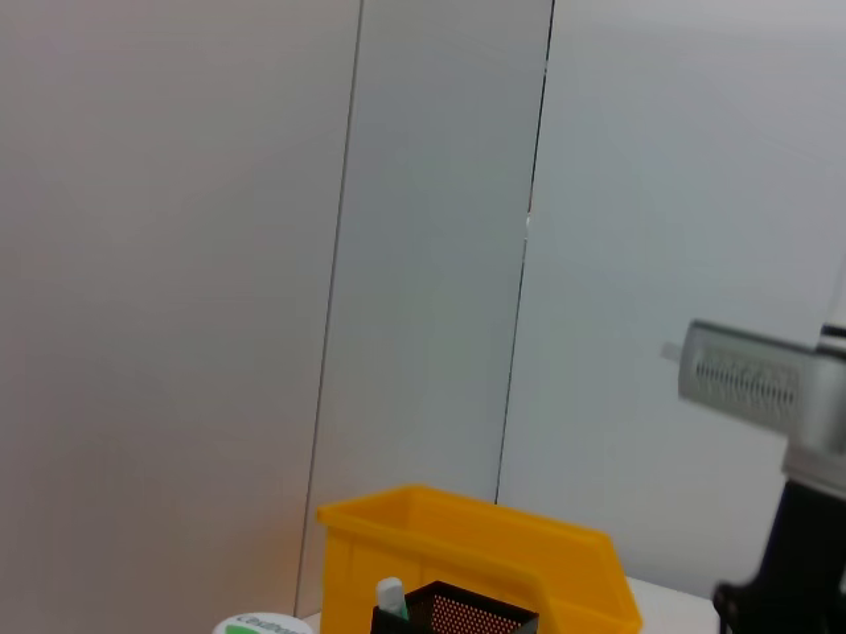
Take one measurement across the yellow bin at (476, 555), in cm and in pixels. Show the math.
Real size ~ 22.5 cm
Edges: (324, 560), (617, 560)
Apparent size = 617 - 324 = 293 px
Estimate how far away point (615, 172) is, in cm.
101.0
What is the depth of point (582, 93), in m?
1.034
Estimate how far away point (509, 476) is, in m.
1.056
